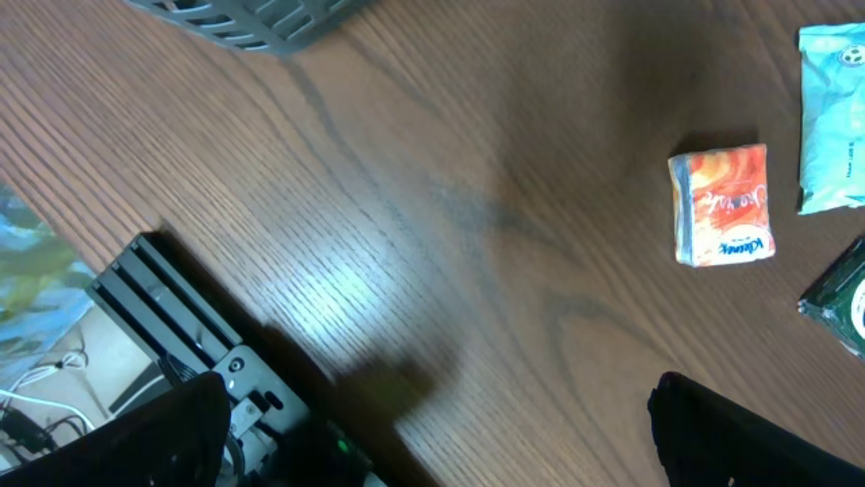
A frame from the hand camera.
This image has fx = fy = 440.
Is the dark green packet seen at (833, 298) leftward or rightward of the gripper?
right

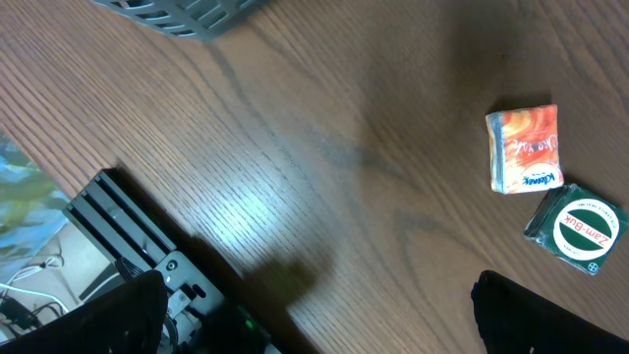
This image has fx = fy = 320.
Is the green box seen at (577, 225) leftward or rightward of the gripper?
right

